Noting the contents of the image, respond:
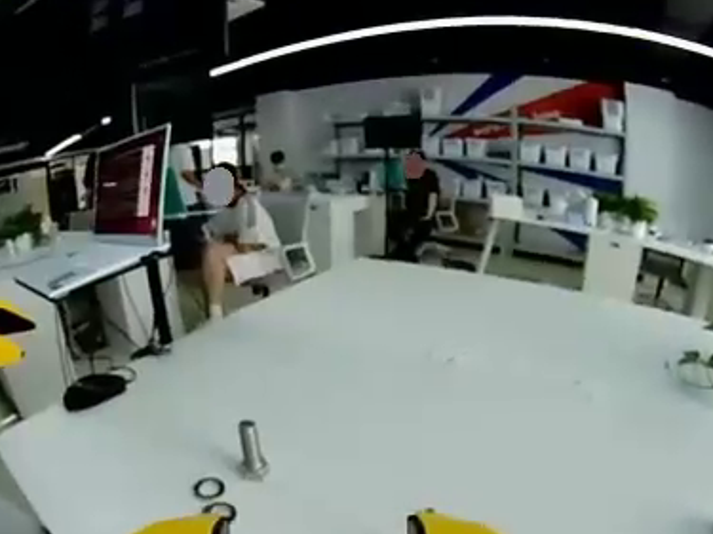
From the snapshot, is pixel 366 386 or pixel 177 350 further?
pixel 177 350

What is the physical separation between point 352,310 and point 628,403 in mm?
585

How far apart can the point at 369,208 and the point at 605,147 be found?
3316 millimetres

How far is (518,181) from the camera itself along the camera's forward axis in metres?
5.082

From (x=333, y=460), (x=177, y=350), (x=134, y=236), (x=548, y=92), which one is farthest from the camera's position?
(x=548, y=92)

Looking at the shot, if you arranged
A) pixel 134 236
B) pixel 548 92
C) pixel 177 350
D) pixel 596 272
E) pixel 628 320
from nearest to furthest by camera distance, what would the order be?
pixel 177 350, pixel 134 236, pixel 628 320, pixel 596 272, pixel 548 92

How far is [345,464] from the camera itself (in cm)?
39.8

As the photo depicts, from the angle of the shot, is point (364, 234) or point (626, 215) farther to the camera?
point (364, 234)

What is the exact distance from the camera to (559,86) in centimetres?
475.7

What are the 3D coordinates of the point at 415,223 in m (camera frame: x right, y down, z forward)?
(0.644, -0.485, 4.367)

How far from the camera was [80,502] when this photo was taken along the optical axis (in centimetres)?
29.4

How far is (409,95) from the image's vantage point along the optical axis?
572.9cm

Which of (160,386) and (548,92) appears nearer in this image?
(160,386)

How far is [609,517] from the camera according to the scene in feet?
0.968

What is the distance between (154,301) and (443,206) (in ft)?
14.432

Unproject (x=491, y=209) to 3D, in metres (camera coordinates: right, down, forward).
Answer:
(0.994, -0.443, 2.853)

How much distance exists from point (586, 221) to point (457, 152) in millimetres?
2971

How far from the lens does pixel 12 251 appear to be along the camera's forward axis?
6.899 ft

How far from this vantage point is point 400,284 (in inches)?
42.24

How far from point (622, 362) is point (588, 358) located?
0.078 metres

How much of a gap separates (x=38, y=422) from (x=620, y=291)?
3154 mm

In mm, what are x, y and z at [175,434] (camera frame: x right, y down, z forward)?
(-223, 204, 433)

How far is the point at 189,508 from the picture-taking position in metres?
0.315
